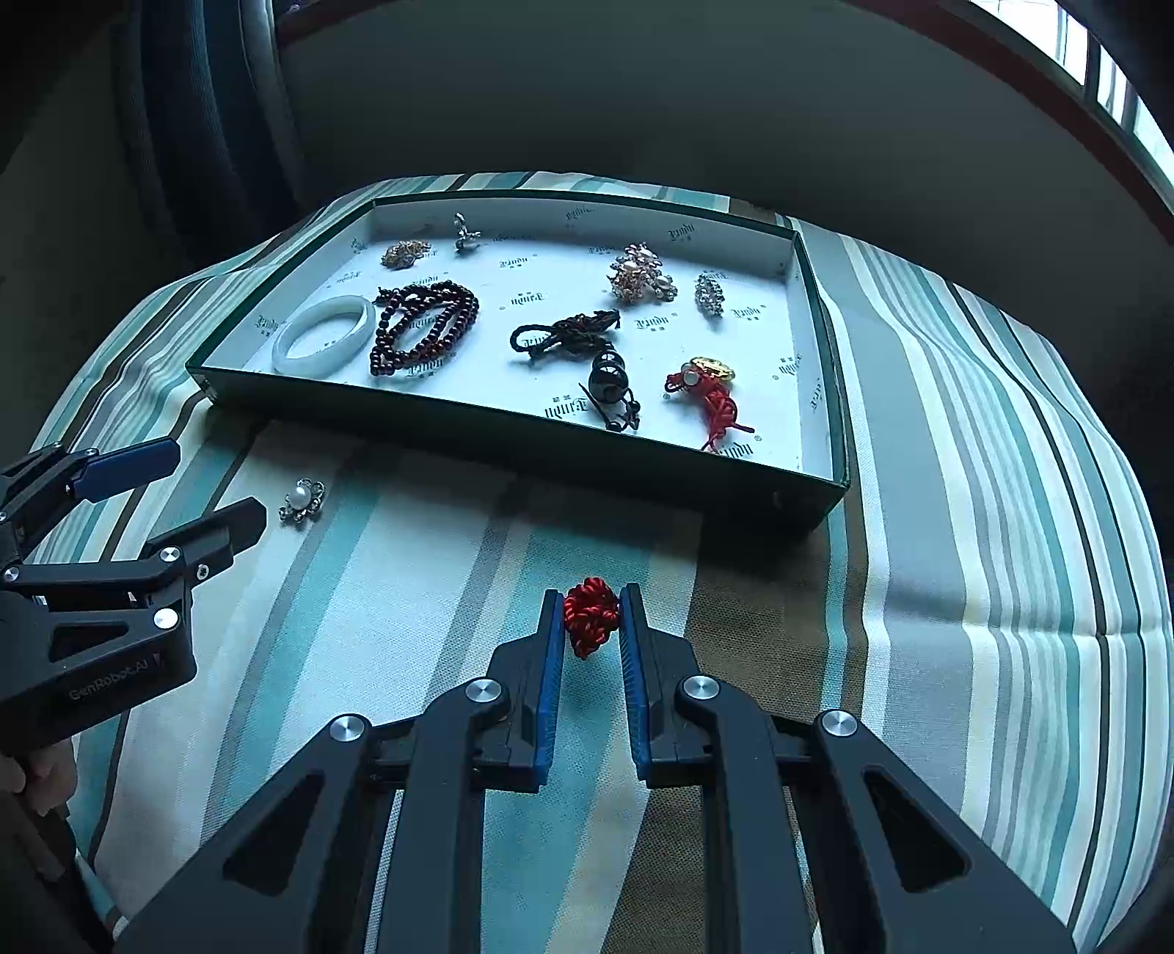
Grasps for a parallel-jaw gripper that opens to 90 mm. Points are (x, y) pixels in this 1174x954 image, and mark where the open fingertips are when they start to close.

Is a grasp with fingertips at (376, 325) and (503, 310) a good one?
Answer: Yes

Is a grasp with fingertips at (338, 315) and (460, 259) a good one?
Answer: No

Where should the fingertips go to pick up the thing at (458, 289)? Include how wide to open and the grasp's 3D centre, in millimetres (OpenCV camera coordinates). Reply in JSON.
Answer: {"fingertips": [[348, 363], [498, 300]], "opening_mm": 89, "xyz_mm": [-89, -86, 216]}

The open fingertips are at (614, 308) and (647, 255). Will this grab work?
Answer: Yes

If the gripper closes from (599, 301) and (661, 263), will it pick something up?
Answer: Yes

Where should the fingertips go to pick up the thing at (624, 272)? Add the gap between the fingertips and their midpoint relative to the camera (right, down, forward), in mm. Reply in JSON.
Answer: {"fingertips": [[589, 297], [671, 267]], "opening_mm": 64, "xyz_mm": [24, -123, 240]}

